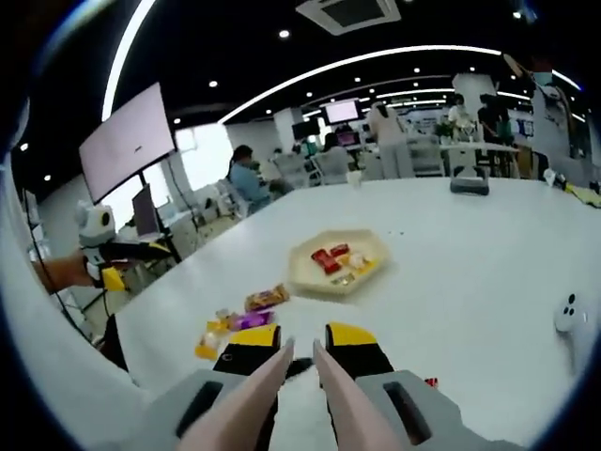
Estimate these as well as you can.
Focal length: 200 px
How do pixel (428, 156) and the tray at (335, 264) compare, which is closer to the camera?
Weighing pixel (428, 156) against the tray at (335, 264) for camera distance, the nearer is the tray at (335, 264).

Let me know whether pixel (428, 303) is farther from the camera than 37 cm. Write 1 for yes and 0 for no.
0

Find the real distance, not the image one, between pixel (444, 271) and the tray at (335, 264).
Measured point to point, pixel (444, 271) and the tray at (335, 264) are 21.2 cm apart.

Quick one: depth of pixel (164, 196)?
From where the picture was taken, pixel (164, 196) is about 378.9 cm away.

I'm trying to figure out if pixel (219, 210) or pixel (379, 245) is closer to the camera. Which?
Comparing pixel (219, 210) with pixel (379, 245), the nearer to the camera is pixel (379, 245).

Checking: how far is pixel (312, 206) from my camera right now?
Pixel (312, 206) lies at roughly 82.8 cm from the camera.

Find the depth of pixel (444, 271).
The depth of pixel (444, 271) is 28.3 cm.

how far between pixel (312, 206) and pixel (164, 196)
Pixel (312, 206) and pixel (164, 196) sit about 448.6 cm from each other.

